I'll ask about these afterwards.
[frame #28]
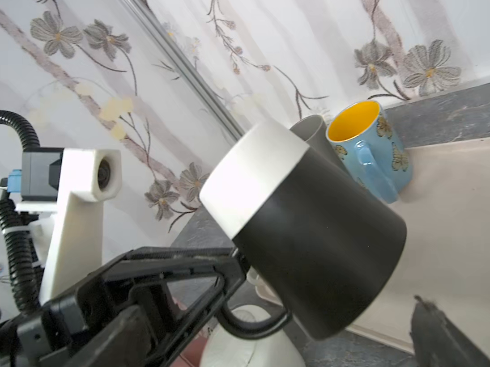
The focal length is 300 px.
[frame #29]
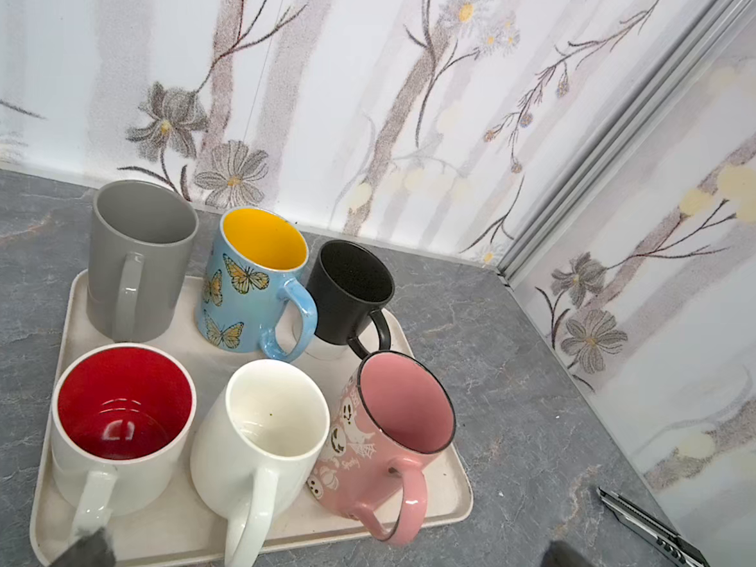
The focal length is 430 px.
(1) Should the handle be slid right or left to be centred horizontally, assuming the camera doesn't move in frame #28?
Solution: left
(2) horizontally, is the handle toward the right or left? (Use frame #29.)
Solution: left
